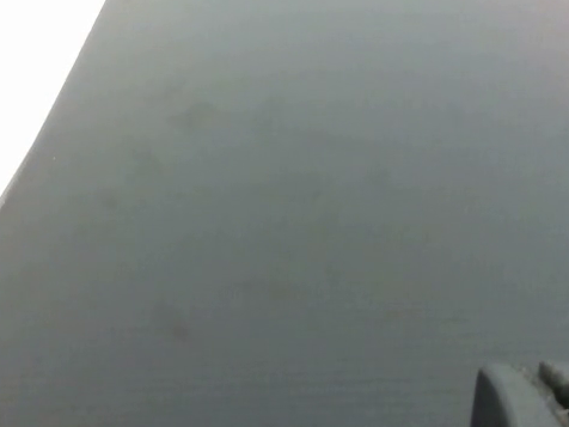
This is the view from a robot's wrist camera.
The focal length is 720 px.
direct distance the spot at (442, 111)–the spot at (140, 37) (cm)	20.6
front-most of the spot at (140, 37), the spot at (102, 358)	spot at (102, 358)
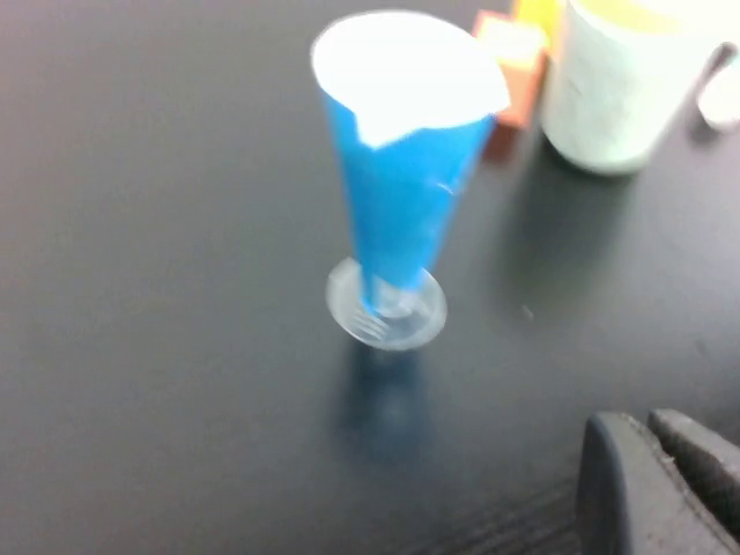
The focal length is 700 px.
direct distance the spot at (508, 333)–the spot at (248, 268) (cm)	12.5
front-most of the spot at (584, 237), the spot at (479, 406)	spot at (479, 406)
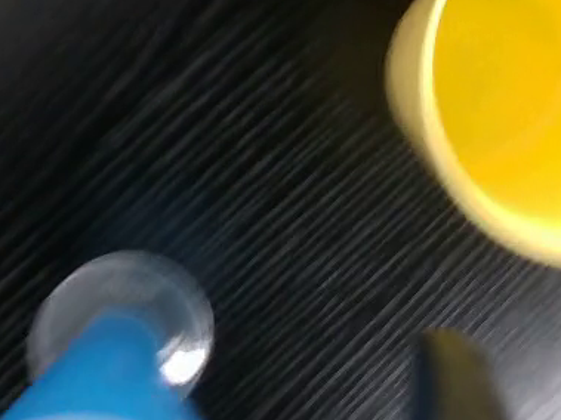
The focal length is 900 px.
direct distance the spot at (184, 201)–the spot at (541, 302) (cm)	11.4
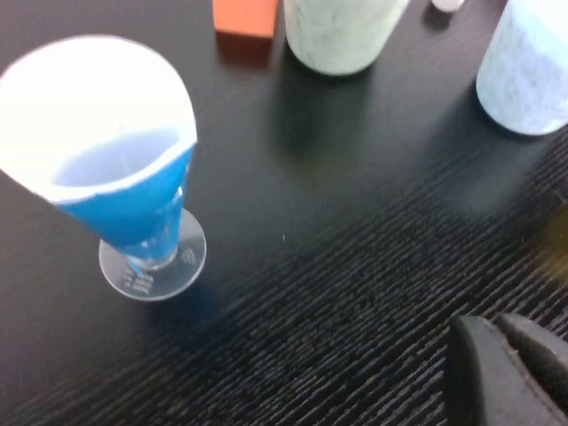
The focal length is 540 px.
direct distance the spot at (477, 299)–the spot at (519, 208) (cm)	6.1
